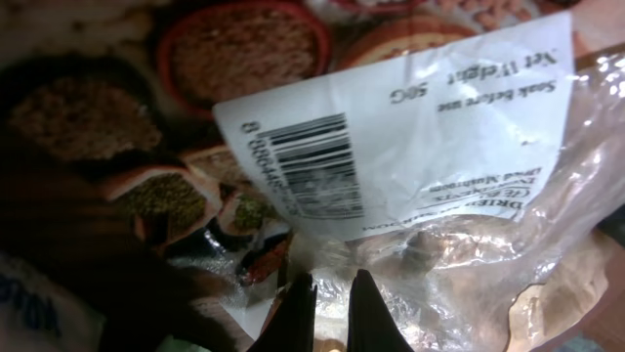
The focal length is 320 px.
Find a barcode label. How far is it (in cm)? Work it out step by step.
Position in the image: (309, 146)
Endpoints: (283, 178), (354, 164)
Apparent size = sqrt((354 - 283)**2 + (178 - 164)**2) = 72 px
Physical size ~ 1.4 cm
Distance = focal length * physical size / apparent size = 320 * 1.4 / 72 = 6.2 cm
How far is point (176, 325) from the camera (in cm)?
8.1
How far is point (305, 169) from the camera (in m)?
0.062
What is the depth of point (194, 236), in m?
0.066
